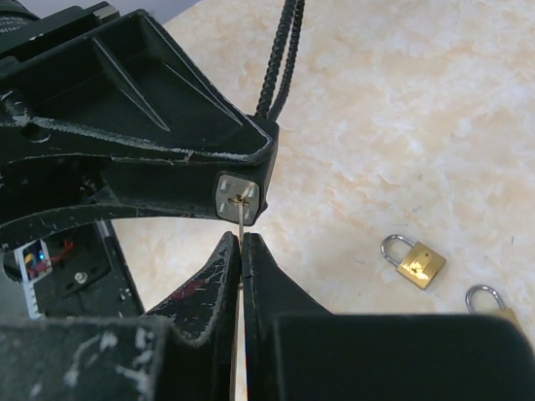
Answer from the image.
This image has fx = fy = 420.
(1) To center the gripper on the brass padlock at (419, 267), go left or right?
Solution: right
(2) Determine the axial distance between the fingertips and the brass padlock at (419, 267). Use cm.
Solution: 11.6 cm
